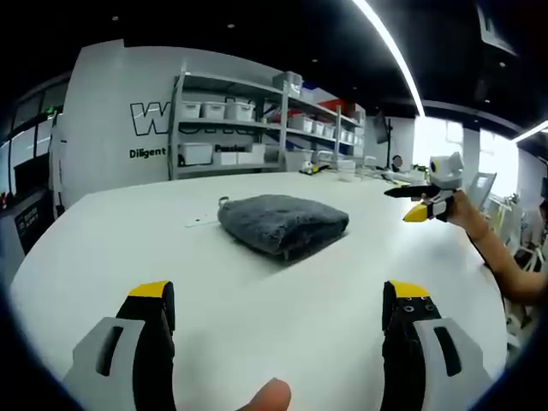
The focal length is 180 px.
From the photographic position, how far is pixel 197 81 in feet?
5.612

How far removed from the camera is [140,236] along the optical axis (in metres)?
0.266

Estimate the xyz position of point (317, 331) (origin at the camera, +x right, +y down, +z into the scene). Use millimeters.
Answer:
(36, 116, 135)

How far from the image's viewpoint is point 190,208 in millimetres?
437

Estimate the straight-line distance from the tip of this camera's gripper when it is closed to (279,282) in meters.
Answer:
0.092

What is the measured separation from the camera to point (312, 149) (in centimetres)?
404.3

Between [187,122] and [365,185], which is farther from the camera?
[187,122]

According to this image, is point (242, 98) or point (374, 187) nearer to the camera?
point (374, 187)

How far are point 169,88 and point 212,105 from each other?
0.811 metres

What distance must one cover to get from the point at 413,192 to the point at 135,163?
8.792 feet

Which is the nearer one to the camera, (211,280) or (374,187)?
(211,280)

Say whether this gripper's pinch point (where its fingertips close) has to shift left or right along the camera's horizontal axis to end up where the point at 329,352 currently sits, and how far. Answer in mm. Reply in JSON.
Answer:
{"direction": "right", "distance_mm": 46}

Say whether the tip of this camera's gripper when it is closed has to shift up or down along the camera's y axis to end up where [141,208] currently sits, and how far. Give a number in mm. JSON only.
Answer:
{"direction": "up", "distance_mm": 42}

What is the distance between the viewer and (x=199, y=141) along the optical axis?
2.370 metres

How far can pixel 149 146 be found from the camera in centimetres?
188.8

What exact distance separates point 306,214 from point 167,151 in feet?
8.205

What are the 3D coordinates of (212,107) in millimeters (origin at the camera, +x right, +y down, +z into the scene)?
(-794, -1200, 1899)

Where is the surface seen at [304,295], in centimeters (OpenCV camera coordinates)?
(3.0, 10.1, 18.3)

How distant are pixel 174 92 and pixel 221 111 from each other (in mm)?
849

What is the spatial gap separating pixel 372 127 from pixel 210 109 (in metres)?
5.378

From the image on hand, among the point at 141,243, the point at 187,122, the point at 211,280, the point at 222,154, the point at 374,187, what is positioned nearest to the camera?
the point at 211,280

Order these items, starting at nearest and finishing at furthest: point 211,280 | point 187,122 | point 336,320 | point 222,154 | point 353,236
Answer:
1. point 336,320
2. point 211,280
3. point 353,236
4. point 187,122
5. point 222,154

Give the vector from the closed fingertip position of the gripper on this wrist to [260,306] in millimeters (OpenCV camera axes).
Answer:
(-15, 53, 41)

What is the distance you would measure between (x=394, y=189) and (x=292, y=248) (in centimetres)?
29.1

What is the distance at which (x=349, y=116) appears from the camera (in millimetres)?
4455

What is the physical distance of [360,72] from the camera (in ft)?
9.261

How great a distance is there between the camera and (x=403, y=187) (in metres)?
0.343
